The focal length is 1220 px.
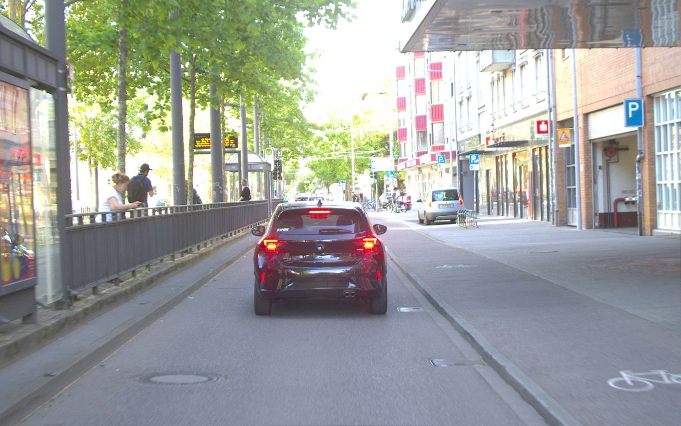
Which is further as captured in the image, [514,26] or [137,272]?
[514,26]

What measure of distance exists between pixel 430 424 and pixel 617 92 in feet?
102

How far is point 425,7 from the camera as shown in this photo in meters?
22.6

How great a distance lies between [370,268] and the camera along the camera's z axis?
47.8 feet

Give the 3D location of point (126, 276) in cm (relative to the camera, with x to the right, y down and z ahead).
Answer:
(-275, 87, 1584)

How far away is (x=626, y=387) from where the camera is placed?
30.5 feet

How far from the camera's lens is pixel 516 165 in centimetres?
5754

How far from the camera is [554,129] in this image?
46724 millimetres

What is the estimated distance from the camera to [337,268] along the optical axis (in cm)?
1444

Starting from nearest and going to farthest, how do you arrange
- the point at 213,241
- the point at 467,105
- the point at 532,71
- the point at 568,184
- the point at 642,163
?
1. the point at 213,241
2. the point at 642,163
3. the point at 568,184
4. the point at 532,71
5. the point at 467,105

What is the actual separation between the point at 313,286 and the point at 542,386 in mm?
5153

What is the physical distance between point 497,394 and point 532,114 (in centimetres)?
4394

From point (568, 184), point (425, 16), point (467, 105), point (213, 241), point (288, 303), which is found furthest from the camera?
point (467, 105)

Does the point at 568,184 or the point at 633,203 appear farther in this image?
the point at 568,184

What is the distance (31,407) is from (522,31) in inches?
632

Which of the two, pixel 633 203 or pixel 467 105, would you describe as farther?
pixel 467 105

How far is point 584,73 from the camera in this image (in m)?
41.2

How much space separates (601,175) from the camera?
4115 cm

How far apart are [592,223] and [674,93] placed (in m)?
9.84

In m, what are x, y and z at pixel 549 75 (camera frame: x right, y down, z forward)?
(8.54, -5.35, 49.14)

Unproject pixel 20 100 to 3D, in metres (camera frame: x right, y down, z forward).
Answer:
(-2.76, -0.93, 10.55)

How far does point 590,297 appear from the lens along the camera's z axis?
16651 millimetres

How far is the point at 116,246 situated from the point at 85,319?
9.30 ft
